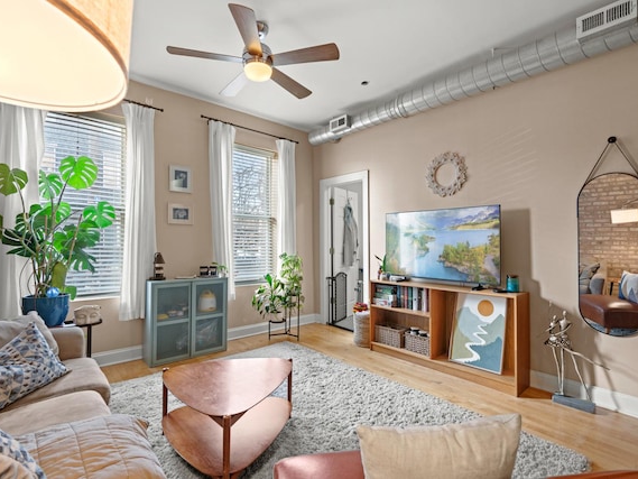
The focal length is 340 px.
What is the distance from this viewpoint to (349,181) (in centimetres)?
491

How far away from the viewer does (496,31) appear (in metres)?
2.82

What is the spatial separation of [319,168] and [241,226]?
5.20 ft

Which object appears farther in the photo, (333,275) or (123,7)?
(333,275)

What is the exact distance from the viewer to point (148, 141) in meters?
3.76

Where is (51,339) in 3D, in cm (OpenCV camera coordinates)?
(-175, 65, 226)

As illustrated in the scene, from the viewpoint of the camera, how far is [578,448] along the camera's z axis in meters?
2.10

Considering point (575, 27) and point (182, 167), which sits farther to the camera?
point (182, 167)

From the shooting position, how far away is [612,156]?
265 cm

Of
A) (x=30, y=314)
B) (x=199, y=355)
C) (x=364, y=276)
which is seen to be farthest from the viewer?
(x=364, y=276)

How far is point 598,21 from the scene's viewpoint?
2.43m

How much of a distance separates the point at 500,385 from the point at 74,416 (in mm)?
3106

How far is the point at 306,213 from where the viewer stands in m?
5.42

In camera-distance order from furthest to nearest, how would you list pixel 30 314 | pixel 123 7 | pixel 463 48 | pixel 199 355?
1. pixel 199 355
2. pixel 463 48
3. pixel 30 314
4. pixel 123 7

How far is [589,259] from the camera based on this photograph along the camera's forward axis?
8.97ft

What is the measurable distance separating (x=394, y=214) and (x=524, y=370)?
200 centimetres

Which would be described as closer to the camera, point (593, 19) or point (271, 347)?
point (593, 19)

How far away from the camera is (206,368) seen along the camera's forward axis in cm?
237

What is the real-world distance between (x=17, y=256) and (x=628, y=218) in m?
5.04

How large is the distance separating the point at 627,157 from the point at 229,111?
13.8ft

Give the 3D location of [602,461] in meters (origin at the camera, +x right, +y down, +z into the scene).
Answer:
(1.67, 1.30, 1.97)

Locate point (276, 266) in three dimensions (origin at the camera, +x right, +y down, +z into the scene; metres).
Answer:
(-0.62, 0.40, 5.05)

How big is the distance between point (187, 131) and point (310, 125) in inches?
72.1
